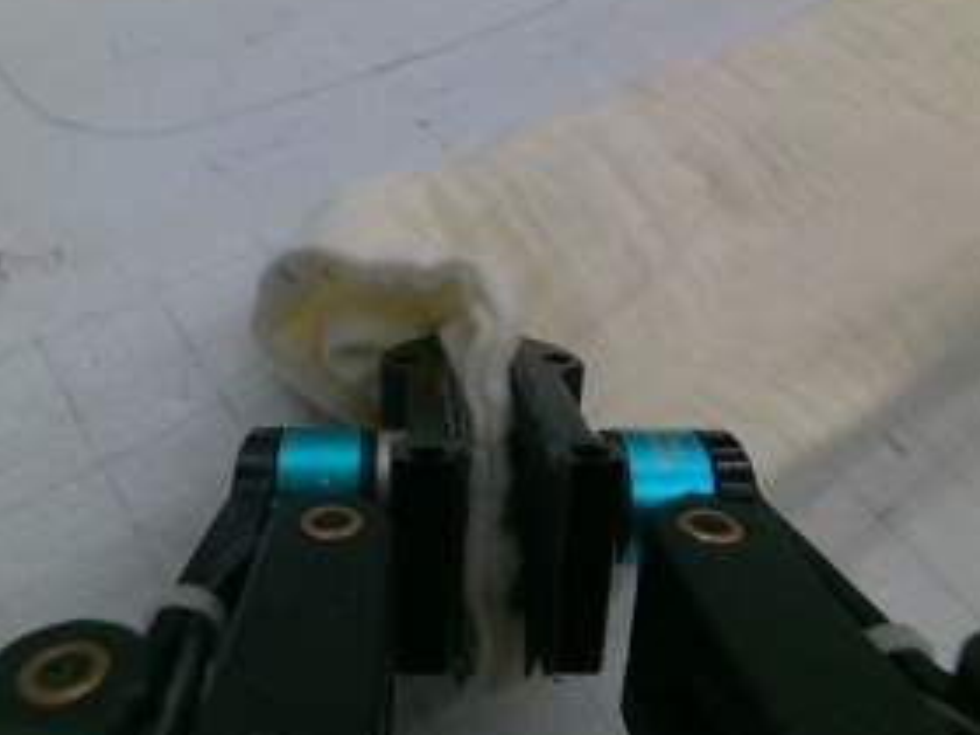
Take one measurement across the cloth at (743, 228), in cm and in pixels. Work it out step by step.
True size ≈ 7.0 cm
Edge pixels: (638, 85), (876, 409)
Size in the image = sqrt((876 - 638)^2 + (409 - 85)^2) = 402 px
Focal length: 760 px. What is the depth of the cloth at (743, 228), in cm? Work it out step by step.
Depth = focal length * true size / size in the image = 760 * 7.0 / 402 = 13.2 cm
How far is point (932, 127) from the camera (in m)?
0.162
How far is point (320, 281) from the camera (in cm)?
9.1
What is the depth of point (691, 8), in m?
0.198
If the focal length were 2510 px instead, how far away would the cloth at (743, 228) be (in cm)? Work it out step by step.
Depth = focal length * true size / size in the image = 2510 * 7.0 / 402 = 43.7 cm
